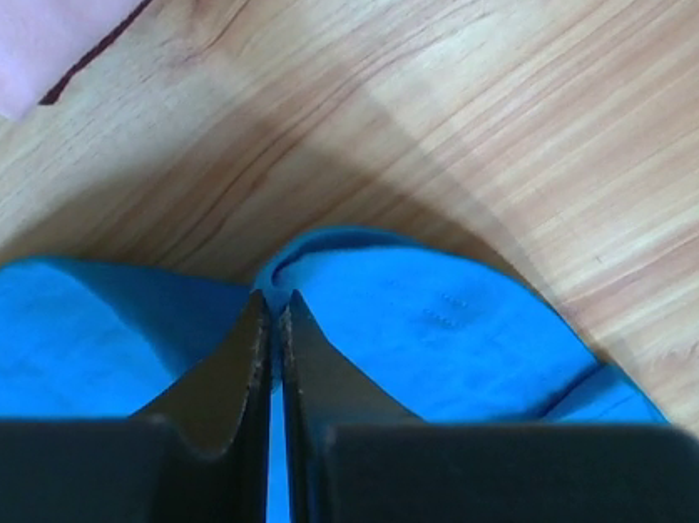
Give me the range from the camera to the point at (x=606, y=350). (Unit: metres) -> ~0.263 m
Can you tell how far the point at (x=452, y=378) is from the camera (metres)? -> ~0.260 m
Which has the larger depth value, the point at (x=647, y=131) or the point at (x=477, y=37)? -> the point at (x=647, y=131)
